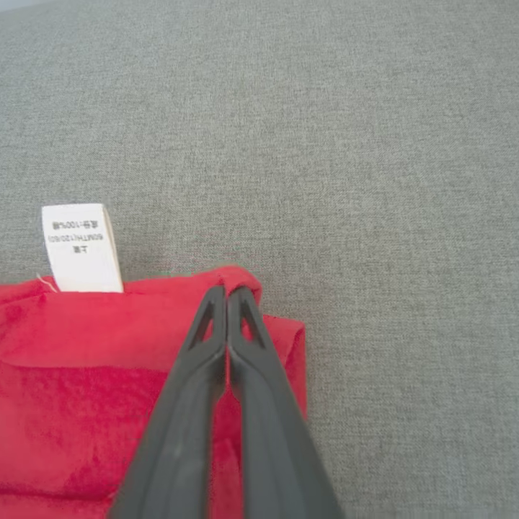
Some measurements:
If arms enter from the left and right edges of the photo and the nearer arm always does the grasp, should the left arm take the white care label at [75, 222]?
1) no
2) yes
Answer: 2)
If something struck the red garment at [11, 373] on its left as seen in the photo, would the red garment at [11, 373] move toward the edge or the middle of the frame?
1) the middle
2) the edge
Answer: 1)
